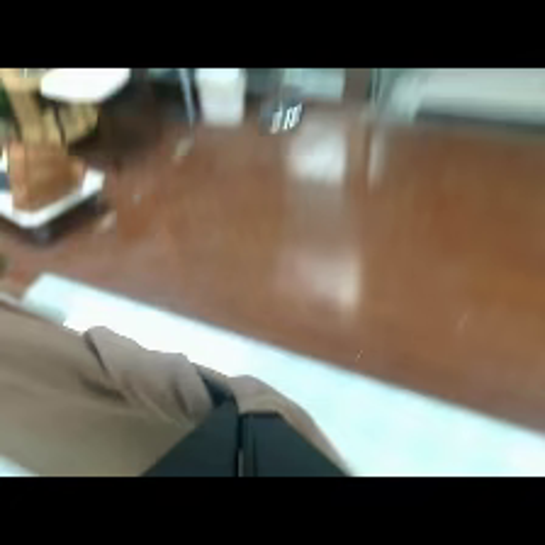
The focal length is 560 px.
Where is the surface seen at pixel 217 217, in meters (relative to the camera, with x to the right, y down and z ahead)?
(-0.039, -0.178, 1.165)

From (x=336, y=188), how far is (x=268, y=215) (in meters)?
0.17

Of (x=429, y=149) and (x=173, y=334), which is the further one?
(x=429, y=149)

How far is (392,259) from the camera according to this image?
101.7cm

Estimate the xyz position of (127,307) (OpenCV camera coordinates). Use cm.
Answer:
(-18.8, 0.9, 96.2)

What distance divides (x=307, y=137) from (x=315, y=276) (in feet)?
1.62

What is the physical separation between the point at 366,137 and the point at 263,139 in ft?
0.80

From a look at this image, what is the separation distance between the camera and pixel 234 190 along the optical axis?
1229 millimetres

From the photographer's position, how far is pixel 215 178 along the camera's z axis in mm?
1273

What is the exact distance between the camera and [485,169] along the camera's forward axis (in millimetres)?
1173

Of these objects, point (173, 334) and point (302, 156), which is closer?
point (173, 334)

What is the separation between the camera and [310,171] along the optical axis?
1.25 m

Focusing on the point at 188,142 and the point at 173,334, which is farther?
the point at 188,142

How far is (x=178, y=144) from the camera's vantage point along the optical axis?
140.1cm

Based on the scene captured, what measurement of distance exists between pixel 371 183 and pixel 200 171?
39.1cm

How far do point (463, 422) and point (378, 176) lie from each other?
0.63 metres

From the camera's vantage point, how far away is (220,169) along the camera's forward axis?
1.30 meters

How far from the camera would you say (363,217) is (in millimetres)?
1110

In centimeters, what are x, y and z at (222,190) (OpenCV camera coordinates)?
(-3.1, -24.8, 123.5)

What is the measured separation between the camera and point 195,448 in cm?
14.7

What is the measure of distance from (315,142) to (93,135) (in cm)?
59.9
